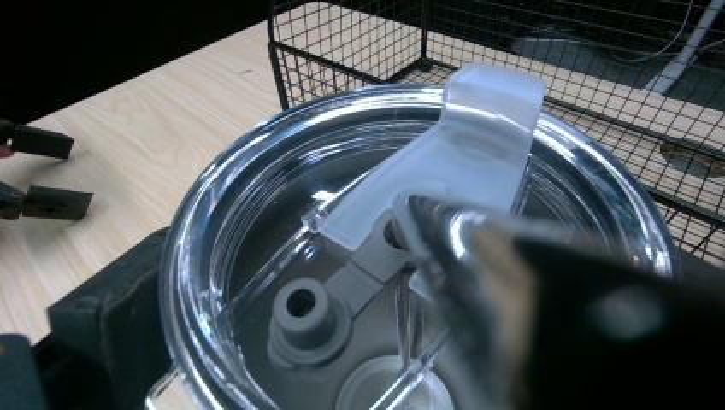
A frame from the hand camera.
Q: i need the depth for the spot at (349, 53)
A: Close to 47.3 cm.
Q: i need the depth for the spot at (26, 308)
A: Close to 24.8 cm.
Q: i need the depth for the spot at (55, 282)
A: Close to 26.1 cm.
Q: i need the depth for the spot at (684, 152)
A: Close to 30.6 cm.
